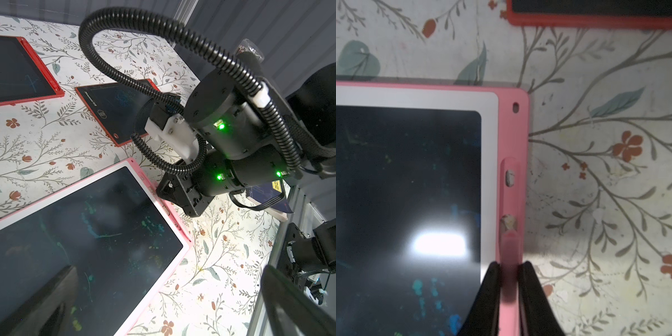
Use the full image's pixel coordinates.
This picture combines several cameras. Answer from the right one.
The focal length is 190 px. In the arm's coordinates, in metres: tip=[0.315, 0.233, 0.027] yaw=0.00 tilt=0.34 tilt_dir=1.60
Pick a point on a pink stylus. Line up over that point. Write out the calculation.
Pink stylus: at (510, 247)
Going straight down, the gripper lands at: (514, 271)
Error right in the image ≈ -0.002 m
Error up in the image ≈ 0.010 m
Image right, in the arm's axes = (cos(yaw), sin(yaw)) = (cos(0.00), sin(0.00)) = (1.000, 0.000)
Image up, in the arm's axes = (-sin(yaw), cos(yaw)) = (0.000, 1.000)
Move = error right · image right + error up · image up = -0.002 · (1.000, 0.000) + 0.010 · (0.000, 1.000) = (-0.002, 0.010) m
Goal = tip + move = (0.315, 0.233) + (-0.002, 0.010) = (0.313, 0.243) m
Length of the move = √((-0.002)² + 0.010²) = 0.010 m
Lined up before moving (within 0.02 m)? 0.010 < 0.02, so yes
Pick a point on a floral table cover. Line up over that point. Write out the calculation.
Floral table cover: at (659, 174)
Going straight down, the gripper lands at: (514, 271)
Error right in the image ≈ 0.080 m
Error up in the image ≈ 0.045 m
Image right, in the arm's axes = (cos(yaw), sin(yaw)) = (cos(0.00), sin(0.00)) = (1.000, 0.000)
Image up, in the arm's axes = (-sin(yaw), cos(yaw)) = (0.000, 1.000)
Move = error right · image right + error up · image up = 0.080 · (1.000, 0.000) + 0.045 · (0.000, 1.000) = (0.080, 0.045) m
Goal = tip + move = (0.315, 0.233) + (0.080, 0.045) = (0.395, 0.278) m
Length of the move = √(0.080² + 0.045²) = 0.092 m
Lined up before moving (within 0.02 m)? 0.092 ≥ 0.02, so no
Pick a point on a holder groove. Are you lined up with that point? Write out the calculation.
Holder groove: at (510, 186)
Going straight down, the gripper lands at: (514, 271)
Error right in the image ≈ -0.002 m
Error up in the image ≈ 0.039 m
Image right, in the arm's axes = (cos(yaw), sin(yaw)) = (cos(0.00), sin(0.00)) = (1.000, 0.000)
Image up, in the arm's axes = (-sin(yaw), cos(yaw)) = (0.000, 1.000)
Move = error right · image right + error up · image up = -0.002 · (1.000, 0.000) + 0.039 · (0.000, 1.000) = (-0.002, 0.039) m
Goal = tip + move = (0.315, 0.233) + (-0.002, 0.039) = (0.313, 0.272) m
Length of the move = √((-0.002)² + 0.039²) = 0.039 m
Lined up (within 0.02 m)? 0.039 ≥ 0.02, so no
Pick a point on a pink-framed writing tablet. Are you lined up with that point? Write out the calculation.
Pink-framed writing tablet: at (369, 97)
Going straight down, the gripper lands at: (514, 271)
Error right in the image ≈ -0.072 m
Error up in the image ≈ 0.081 m
Image right, in the arm's axes = (cos(yaw), sin(yaw)) = (cos(0.00), sin(0.00)) = (1.000, 0.000)
Image up, in the arm's axes = (-sin(yaw), cos(yaw)) = (0.000, 1.000)
Move = error right · image right + error up · image up = -0.072 · (1.000, 0.000) + 0.081 · (0.000, 1.000) = (-0.072, 0.081) m
Goal = tip + move = (0.315, 0.233) + (-0.072, 0.081) = (0.243, 0.314) m
Length of the move = √((-0.072)² + 0.081²) = 0.108 m
Lined up (within 0.02 m)? 0.108 ≥ 0.02, so no
